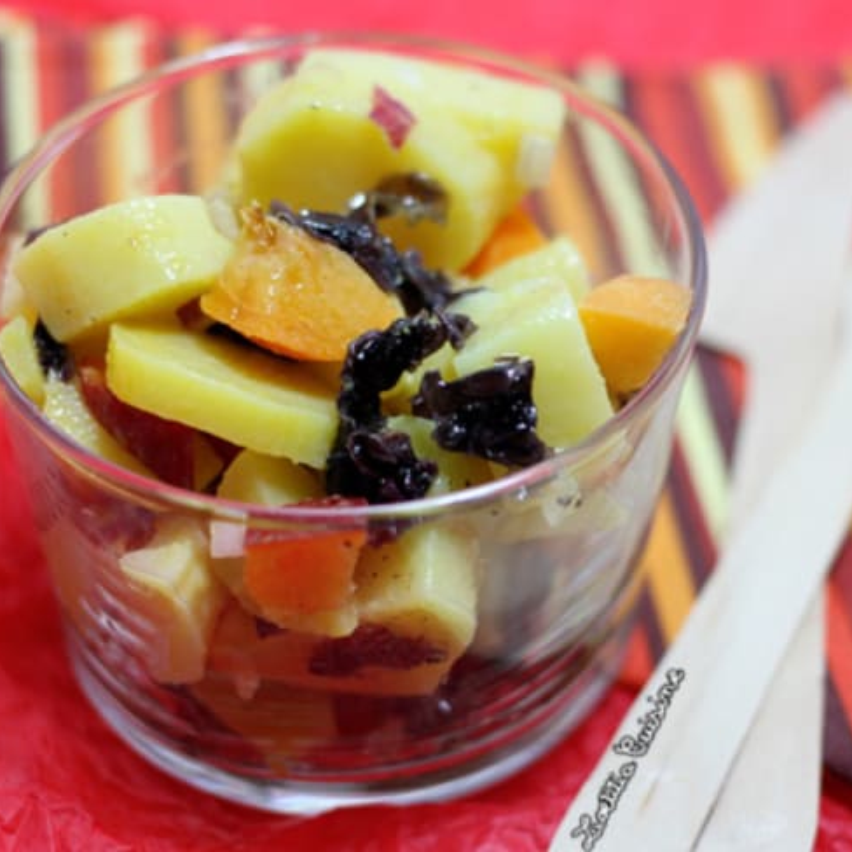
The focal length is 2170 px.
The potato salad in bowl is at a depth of 237 millimeters.
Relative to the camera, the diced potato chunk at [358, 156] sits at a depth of 261 millimeters.
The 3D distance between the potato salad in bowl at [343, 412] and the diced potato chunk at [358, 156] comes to 39 millimeters.
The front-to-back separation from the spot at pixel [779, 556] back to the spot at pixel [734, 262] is 49 millimeters.
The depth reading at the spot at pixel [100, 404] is 242 millimeters.
